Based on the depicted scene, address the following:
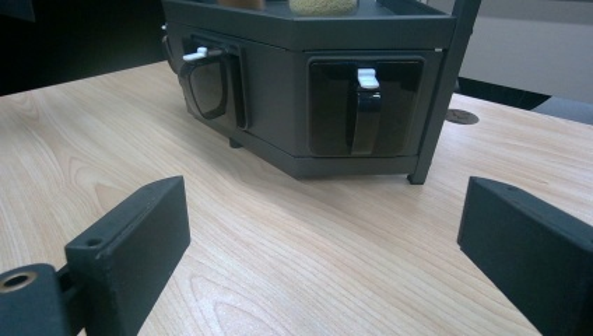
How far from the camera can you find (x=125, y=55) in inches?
29.11

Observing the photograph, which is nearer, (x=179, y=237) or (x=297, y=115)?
(x=179, y=237)

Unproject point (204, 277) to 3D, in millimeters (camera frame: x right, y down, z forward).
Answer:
(-64, 77, 215)

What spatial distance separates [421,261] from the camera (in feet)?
0.742

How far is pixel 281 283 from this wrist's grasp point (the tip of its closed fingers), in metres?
0.123

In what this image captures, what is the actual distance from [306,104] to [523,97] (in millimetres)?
1748

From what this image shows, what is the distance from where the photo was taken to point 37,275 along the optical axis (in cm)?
5.7

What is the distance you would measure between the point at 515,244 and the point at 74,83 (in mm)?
685

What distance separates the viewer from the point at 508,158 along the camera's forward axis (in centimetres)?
34.3

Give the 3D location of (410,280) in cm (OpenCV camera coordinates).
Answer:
(8.1, 7.8, 21.3)

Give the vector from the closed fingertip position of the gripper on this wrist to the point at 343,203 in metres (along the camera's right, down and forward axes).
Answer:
(0.036, 0.024, 0.169)

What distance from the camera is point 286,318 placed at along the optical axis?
0.624ft

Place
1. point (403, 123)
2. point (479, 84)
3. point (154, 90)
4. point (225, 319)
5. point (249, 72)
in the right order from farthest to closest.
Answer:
point (479, 84) > point (154, 90) > point (249, 72) > point (403, 123) > point (225, 319)

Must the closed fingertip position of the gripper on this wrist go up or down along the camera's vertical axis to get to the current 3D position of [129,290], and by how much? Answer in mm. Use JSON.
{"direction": "down", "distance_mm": 18}

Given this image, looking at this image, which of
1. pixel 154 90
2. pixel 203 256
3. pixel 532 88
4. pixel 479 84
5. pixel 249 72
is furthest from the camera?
pixel 479 84

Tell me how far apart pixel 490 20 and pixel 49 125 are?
1.522 meters

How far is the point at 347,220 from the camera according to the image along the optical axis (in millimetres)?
262

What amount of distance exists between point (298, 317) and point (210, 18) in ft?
0.902

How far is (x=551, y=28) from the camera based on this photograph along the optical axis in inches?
45.01

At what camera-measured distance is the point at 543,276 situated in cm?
6.9

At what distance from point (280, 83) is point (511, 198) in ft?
0.684

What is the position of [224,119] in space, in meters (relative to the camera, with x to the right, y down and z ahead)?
(-0.082, -0.057, 0.354)

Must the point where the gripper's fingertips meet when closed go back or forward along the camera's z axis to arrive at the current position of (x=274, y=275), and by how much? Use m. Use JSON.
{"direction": "forward", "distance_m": 0.105}

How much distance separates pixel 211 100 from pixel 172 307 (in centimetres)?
20.9

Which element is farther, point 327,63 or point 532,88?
point 532,88

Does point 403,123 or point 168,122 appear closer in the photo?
point 403,123

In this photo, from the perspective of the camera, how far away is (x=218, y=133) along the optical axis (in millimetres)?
398
